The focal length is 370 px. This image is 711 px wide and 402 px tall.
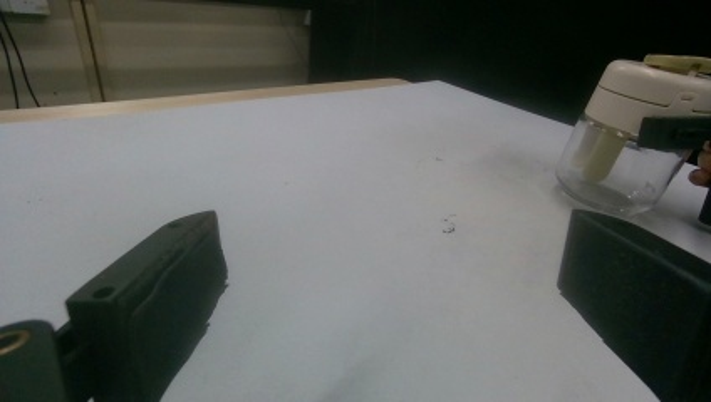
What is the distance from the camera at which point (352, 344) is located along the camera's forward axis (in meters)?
0.174

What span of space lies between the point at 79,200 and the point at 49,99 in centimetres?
131.1

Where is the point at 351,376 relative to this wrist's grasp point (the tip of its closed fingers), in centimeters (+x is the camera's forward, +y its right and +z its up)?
(4.6, -1.1, -6.9)

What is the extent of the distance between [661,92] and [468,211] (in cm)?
16.1

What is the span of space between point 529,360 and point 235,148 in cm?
27.4

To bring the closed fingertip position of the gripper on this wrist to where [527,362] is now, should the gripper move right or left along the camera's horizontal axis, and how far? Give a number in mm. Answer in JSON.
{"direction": "right", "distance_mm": 76}

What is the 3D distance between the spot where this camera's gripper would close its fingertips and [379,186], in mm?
197

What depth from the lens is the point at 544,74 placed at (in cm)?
67.8

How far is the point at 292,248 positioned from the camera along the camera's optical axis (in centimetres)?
22.5

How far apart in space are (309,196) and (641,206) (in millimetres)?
282

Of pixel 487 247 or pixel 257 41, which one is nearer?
pixel 487 247

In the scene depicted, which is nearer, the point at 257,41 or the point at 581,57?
the point at 581,57

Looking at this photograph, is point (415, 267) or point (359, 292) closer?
point (359, 292)

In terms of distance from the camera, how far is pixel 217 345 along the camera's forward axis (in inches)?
6.35

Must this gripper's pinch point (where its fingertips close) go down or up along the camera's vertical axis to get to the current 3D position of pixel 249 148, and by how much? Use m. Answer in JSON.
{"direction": "up", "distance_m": 0.056}

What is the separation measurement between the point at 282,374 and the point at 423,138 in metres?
0.324

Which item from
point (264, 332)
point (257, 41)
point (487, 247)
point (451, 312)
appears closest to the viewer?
point (264, 332)

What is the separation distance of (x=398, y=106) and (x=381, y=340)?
0.391 metres

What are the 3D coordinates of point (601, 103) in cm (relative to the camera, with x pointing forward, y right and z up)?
(29.6, 20.1, 8.1)

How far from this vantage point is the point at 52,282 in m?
0.176

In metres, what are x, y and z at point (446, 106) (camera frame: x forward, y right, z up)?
(0.551, 0.138, 0.144)

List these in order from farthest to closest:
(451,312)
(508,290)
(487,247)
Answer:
(487,247)
(508,290)
(451,312)

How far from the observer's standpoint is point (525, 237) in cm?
27.9

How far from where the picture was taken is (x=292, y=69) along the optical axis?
184.0cm

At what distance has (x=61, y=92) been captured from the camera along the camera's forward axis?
120.7 centimetres

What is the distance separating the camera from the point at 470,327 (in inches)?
7.63

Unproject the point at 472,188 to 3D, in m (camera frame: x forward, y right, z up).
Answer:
(0.336, 0.107, 0.012)
